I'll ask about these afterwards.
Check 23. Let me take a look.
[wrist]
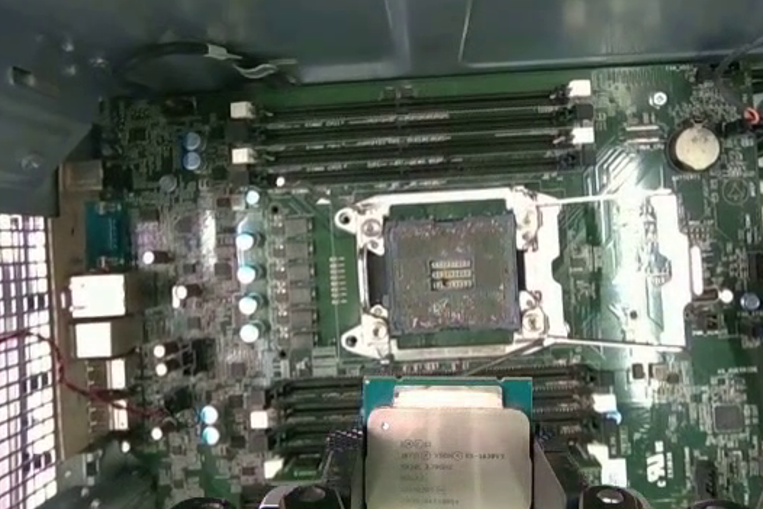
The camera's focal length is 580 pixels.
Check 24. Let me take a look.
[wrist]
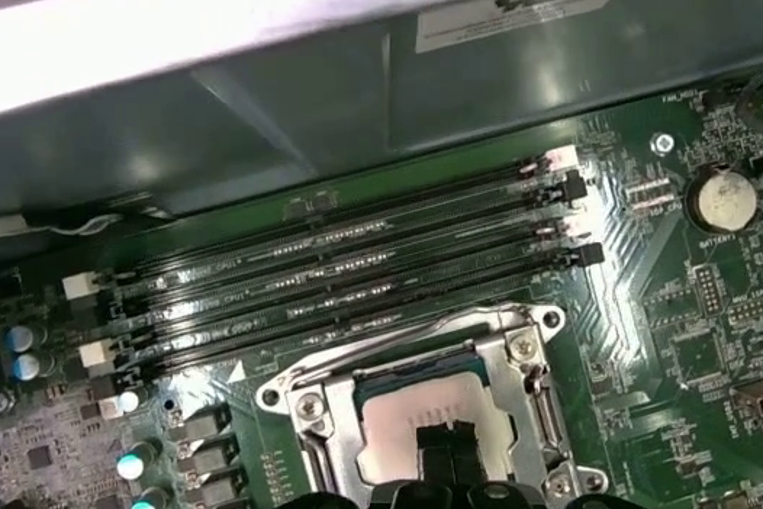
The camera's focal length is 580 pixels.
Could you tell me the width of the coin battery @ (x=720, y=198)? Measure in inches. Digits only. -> 0.9
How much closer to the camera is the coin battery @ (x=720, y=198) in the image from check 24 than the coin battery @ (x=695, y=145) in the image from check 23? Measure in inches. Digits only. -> 2.7
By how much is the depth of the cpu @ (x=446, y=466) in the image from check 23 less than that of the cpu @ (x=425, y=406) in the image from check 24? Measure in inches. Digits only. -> 1.1
